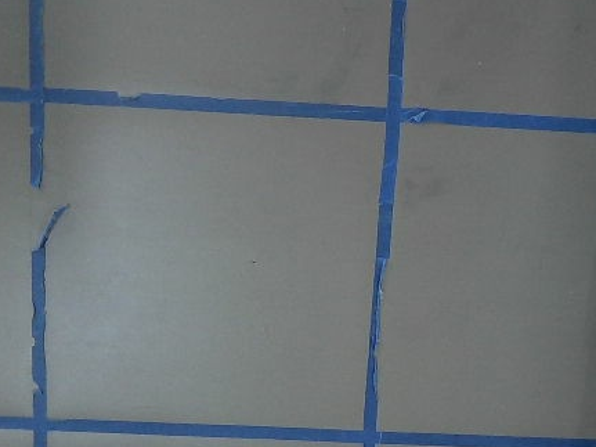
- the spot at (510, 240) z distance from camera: 45.6 centimeters
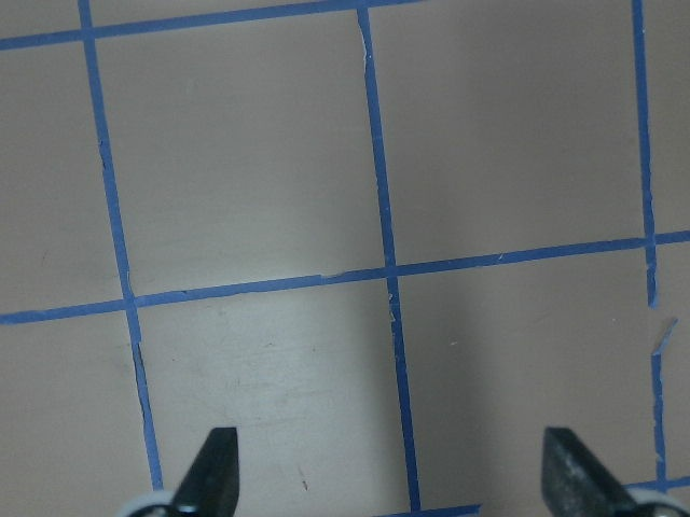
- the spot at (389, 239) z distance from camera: 45.9 centimeters
